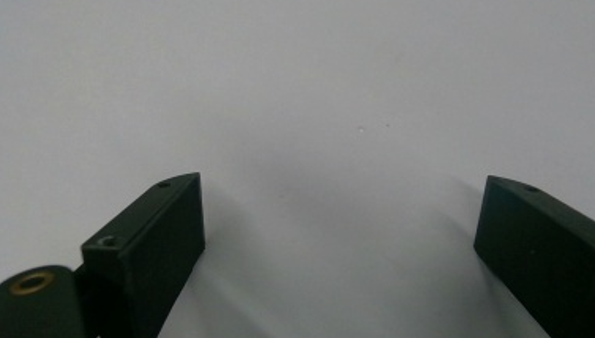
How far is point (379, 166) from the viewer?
0.122m

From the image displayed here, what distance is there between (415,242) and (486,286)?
0.024 metres

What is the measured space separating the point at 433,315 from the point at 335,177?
55mm

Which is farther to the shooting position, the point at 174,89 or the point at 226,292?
the point at 174,89

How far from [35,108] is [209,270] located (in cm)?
9.6

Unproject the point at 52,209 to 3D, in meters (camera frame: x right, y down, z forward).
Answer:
(-0.086, 0.014, 0.122)

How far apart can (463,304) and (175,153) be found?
0.111m

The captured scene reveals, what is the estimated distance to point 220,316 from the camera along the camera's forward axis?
0.111m

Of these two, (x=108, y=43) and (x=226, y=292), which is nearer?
(x=226, y=292)

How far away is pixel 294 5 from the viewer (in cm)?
14.5

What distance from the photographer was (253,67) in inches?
5.28

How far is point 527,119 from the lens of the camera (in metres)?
0.122

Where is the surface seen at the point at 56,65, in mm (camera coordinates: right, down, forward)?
(-98, -42, 140)

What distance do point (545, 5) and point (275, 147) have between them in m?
0.130

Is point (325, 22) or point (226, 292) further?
point (325, 22)

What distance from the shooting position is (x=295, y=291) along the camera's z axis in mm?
113

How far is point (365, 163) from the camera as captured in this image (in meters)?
0.123

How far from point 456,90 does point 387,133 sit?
0.106 ft

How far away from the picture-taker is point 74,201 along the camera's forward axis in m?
0.122

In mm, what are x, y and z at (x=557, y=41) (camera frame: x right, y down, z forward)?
(105, -51, 135)

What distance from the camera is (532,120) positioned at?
12.2 cm
